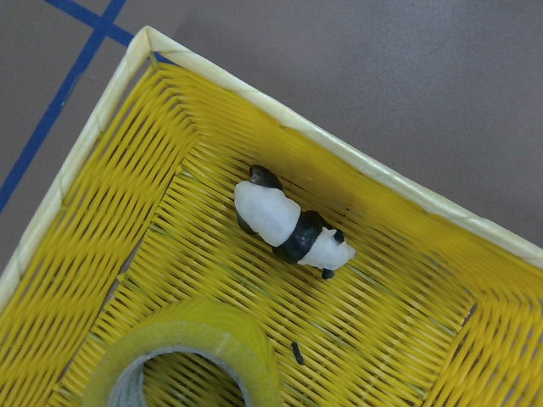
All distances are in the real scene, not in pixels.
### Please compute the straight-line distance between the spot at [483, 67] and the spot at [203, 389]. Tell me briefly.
Just about 29.2 cm.

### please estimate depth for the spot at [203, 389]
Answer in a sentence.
I'd say 26.5 cm.

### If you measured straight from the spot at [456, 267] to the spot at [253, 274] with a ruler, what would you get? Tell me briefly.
Best guess: 13.0 cm.

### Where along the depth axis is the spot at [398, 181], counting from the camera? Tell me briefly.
Roughly 19.8 cm from the viewpoint.

